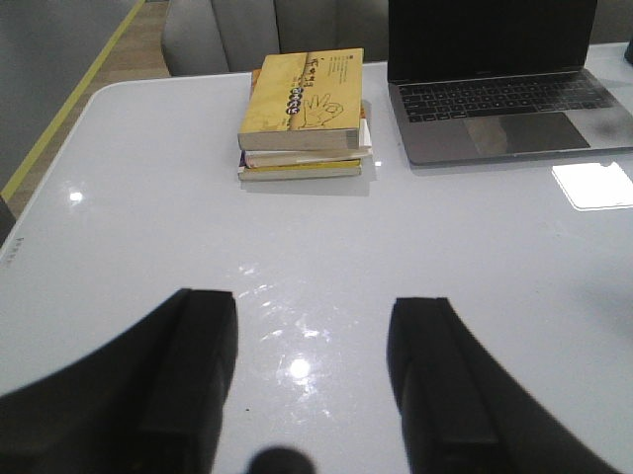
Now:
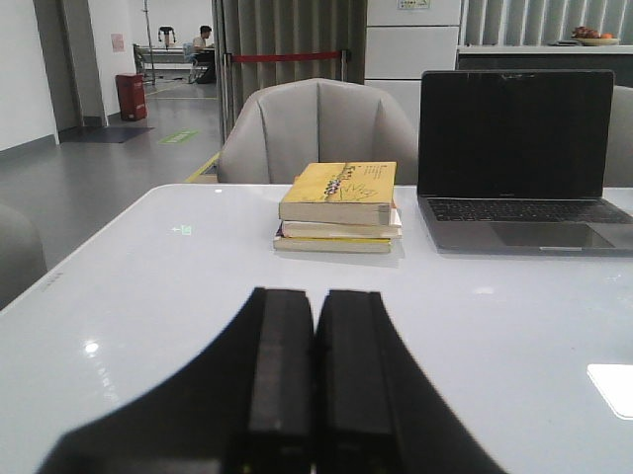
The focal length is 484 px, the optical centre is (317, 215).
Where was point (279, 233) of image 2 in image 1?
[242, 163]
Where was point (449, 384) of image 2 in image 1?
hidden
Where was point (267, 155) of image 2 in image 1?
[217, 22]
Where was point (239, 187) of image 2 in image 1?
[191, 82]
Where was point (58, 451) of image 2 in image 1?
on the gripper
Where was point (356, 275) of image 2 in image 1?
[327, 210]
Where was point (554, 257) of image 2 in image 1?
[527, 163]
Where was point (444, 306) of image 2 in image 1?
[416, 246]
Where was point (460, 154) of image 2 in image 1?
[434, 31]
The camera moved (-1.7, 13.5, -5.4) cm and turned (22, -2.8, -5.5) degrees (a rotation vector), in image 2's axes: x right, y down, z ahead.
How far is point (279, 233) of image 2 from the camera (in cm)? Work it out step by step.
Same point in image 1: (242, 163)
Lens distortion: small
With the camera's turn undone = (242, 163) rotated by (-22, 2.8, 5.5) degrees = (261, 346)
Parallax in y = 346 - 233 = 113 px
Pixels from centre = 346 - 215 = 131 px
Depth = (focal length × move down - pixels from centre × move ahead) / parallax = (484 × 13.5 - 131 × (-5.4)) / 113 = (6534 - (-707.4)) / 113 = 7241.4 / 113 = 64.1 cm
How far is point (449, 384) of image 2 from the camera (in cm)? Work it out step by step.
Same point in image 1: hidden, so can't triangulate
Depth by eye ≈ 39.1 cm
